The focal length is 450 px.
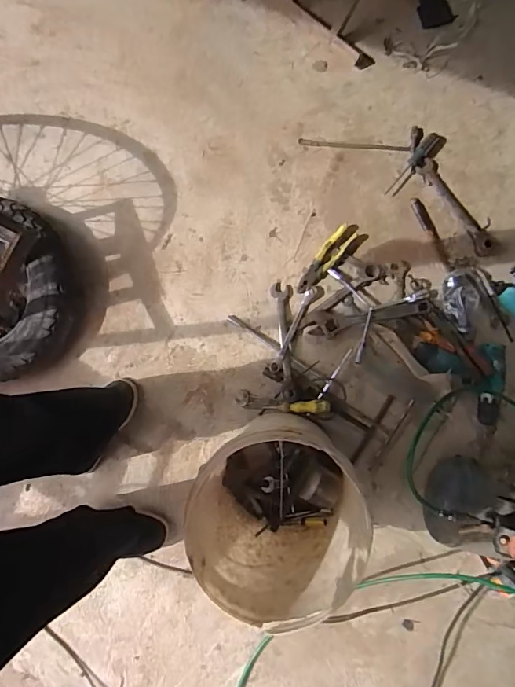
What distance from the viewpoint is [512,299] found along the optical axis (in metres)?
1.094

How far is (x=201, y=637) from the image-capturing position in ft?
3.596

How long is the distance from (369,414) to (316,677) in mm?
628

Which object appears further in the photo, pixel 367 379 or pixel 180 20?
pixel 180 20

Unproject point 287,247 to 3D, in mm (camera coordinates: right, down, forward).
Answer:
(74, -235, 1110)

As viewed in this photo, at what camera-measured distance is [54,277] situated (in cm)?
106.3

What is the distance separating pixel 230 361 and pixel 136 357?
0.231 m

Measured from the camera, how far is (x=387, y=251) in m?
1.112

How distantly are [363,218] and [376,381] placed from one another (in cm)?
40.0

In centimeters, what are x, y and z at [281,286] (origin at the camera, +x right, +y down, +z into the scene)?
(5.8, -13.7, 109.2)

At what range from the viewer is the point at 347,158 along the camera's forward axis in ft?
3.732

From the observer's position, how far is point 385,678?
1059 millimetres

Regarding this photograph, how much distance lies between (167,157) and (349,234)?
49.4 cm

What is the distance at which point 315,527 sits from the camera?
1004mm

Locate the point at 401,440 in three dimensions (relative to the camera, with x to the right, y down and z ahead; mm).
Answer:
(342, 230, 1079)

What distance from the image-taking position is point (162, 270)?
110.2 cm

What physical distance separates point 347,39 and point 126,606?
1532mm

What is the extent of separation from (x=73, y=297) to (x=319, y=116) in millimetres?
764

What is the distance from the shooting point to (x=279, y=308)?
42.71 inches
